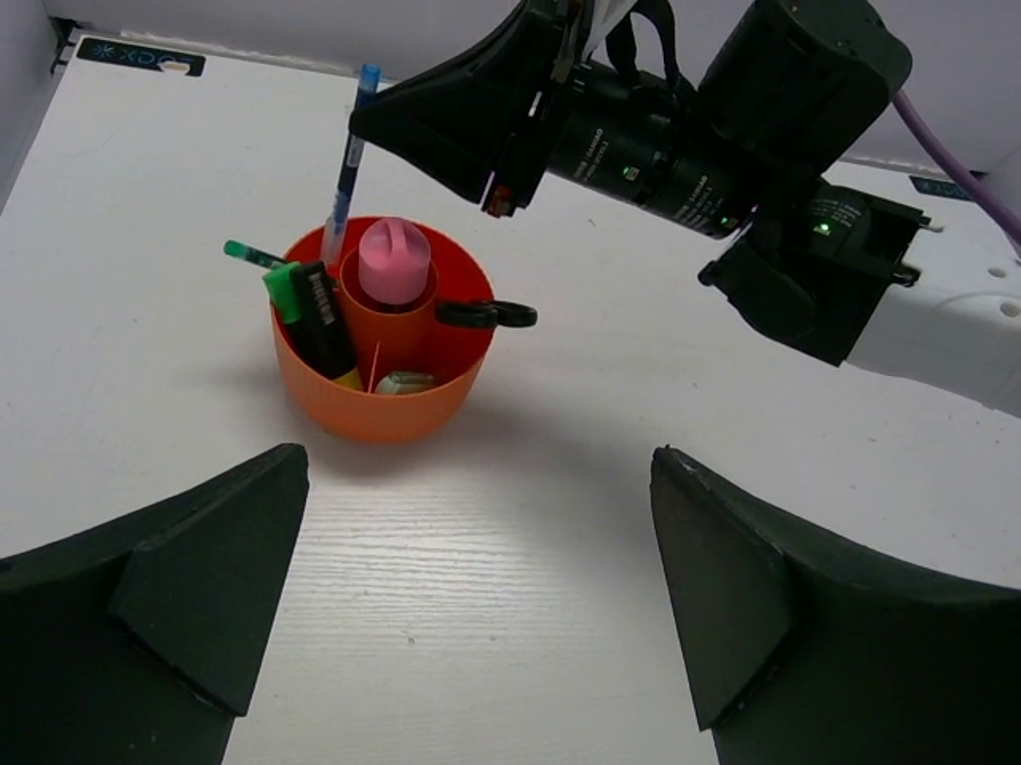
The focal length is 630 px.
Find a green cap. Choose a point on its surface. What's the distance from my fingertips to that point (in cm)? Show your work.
Where the fingertips would meet: pixel (475, 459), depth ≈ 14.9 cm
Green cap: pixel (278, 279), depth ≈ 38.8 cm
Forward = object depth - fingertip depth = 38.8 - 14.9 = 23.9 cm
Right of the fingertips ≈ -13.1 cm
Down from the fingertips ≈ -8.4 cm
Distance = sqrt(forward^2 + right^2 + down^2) = sqrt(23.9^2 + (-13.1)^2 + (-8.4)^2) = 28.5 cm
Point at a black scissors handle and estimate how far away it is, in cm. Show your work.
Pixel: (480, 314)
Edge pixels: (436, 314), (536, 314)
Apparent size = 536 - 436 = 100 px
Physical size ≈ 6.3 cm
Depth = focal length * physical size / apparent size = 630 * 6.3 / 100 = 39.7 cm
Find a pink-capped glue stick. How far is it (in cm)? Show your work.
Pixel: (394, 254)
Edge pixels: (394, 219), (394, 311)
Apparent size = 311 - 219 = 92 px
Physical size ≈ 5.6 cm
Depth = focal length * physical size / apparent size = 630 * 5.6 / 92 = 38.3 cm
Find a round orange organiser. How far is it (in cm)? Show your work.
Pixel: (406, 341)
Edge pixels: (314, 419), (462, 247)
Apparent size = sqrt((462 - 314)^2 + (419 - 247)^2) = 227 px
Physical size ≈ 16.1 cm
Depth = focal length * physical size / apparent size = 630 * 16.1 / 227 = 44.7 cm
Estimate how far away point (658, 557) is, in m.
0.474
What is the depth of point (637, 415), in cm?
53.3
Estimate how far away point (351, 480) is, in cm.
45.0
